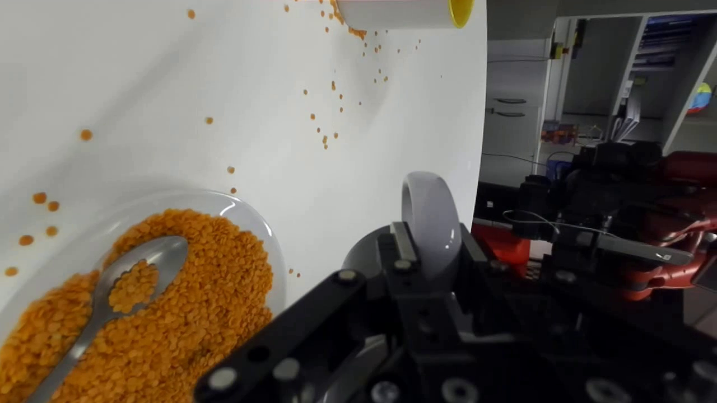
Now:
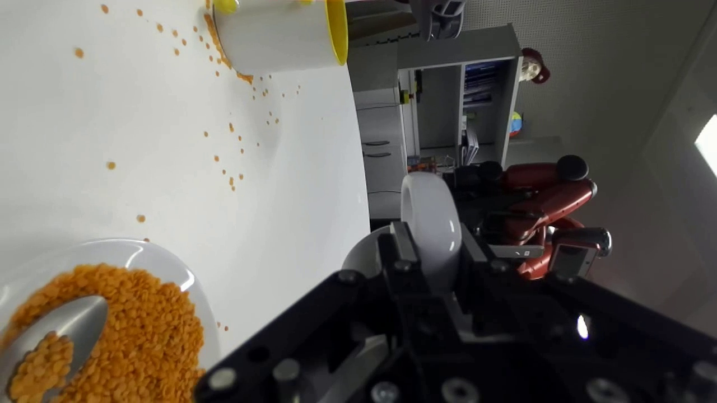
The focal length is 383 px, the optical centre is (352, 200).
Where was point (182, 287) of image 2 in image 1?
[258, 237]
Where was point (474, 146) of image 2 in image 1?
[633, 120]
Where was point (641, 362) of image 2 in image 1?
on the gripper
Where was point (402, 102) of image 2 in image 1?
[552, 56]
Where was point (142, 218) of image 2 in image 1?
[232, 169]
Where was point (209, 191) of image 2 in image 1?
[300, 148]
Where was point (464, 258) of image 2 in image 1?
on the gripper
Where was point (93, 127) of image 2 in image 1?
[196, 84]
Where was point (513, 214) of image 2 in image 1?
[660, 209]
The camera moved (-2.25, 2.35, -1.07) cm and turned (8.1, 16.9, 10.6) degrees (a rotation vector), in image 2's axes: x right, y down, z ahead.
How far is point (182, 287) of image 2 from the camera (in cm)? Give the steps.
Same point in image 1: (258, 237)
Lens distortion: small
With the camera's turn undone = (258, 237) rotated by (-8.1, -16.9, -10.6) degrees = (136, 332)
Parallax in x = 136 − 182 = -46 px
Pixels from centre = 136 − 352 = -216 px
Depth = (focal length × move right − pixels from centre × move ahead) / parallax = (383 × (-2.25) − (-216) × (-1.07)) / (-46) = (-861.75 − 231.12) / (-46) = -1092.87 / (-46) = 23.8 cm
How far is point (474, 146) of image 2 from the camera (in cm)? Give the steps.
Same point in image 1: (633, 120)
Lens distortion: small
With the camera's turn undone = (633, 120) rotated by (-8.1, -16.9, -10.6) degrees = (472, 150)
Parallax in y = 150 − 146 = 4 px, too small to triangulate
Depth by eye ≈ 272.3 cm
